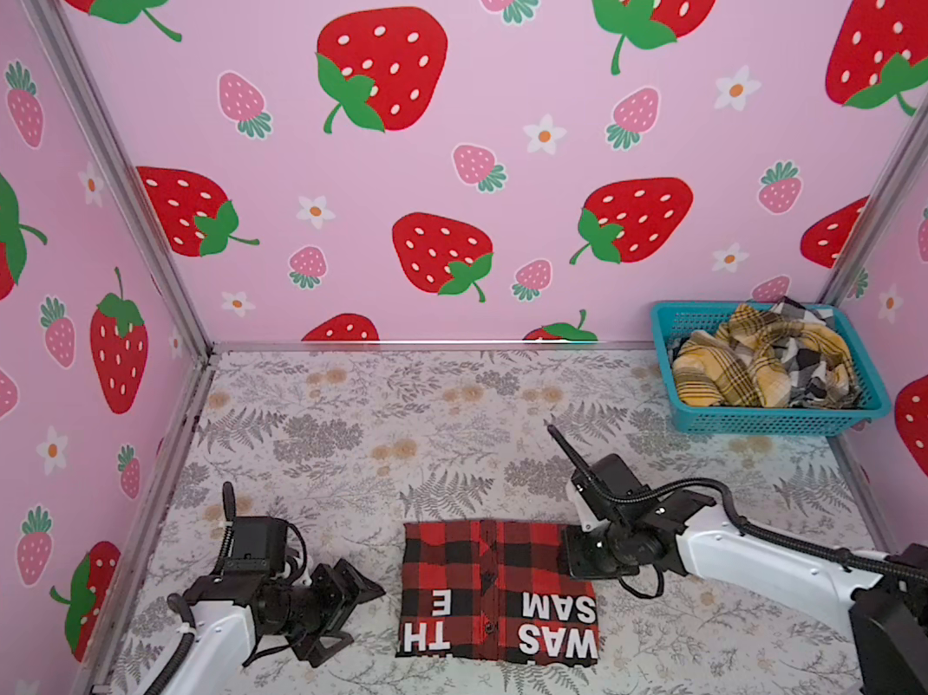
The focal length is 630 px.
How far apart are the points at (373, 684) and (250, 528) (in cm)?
29.6
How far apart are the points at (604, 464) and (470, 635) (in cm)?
31.0
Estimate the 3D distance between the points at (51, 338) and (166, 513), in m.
0.328
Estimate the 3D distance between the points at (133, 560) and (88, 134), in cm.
63.8
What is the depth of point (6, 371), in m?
0.745
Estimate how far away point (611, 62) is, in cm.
87.4
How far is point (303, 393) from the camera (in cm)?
115.6
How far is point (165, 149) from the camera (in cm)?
97.7
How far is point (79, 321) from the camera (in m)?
0.888
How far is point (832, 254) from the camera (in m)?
1.112
